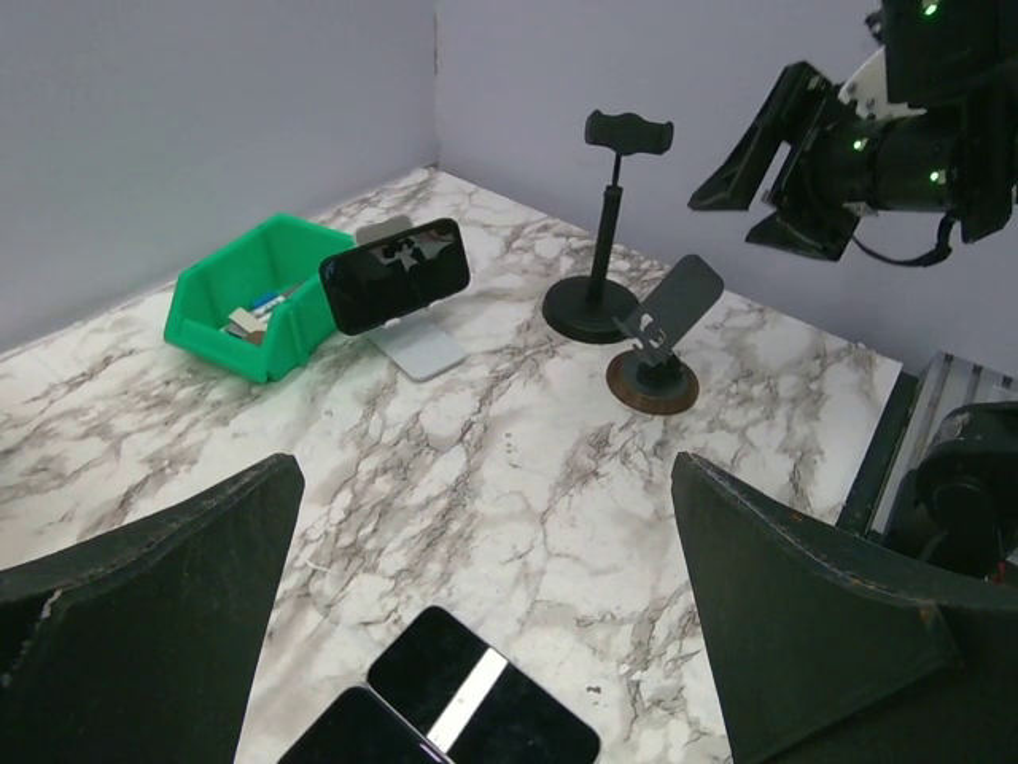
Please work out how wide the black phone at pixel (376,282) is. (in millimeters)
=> 76 millimeters or so.
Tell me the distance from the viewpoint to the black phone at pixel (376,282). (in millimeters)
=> Its depth is about 582 millimeters.
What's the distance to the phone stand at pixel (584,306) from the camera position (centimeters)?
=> Its depth is about 69.8 centimeters.
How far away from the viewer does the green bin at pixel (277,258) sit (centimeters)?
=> It's about 68.6 centimeters away.
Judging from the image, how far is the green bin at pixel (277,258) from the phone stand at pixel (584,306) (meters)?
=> About 0.344 meters, straight-line.
